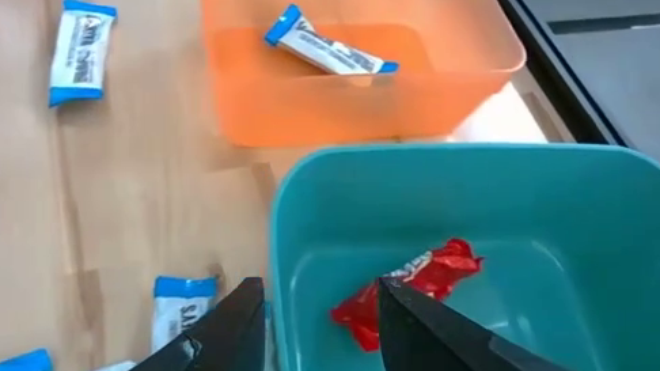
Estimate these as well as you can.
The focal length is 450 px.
Prompt: If an object at the centre and the smooth teal plastic basket located at (618, 228) were listed from right to left, would the smooth teal plastic basket located at (618, 228) be listed before or after the centre object?
[A] before
[B] after
Response: A

Prompt: Someone directly in front of the camera, looking back at it, wants to face the smooth teal plastic basket located at (618, 228). Should they turn right or left?
[A] left
[B] right
Response: A

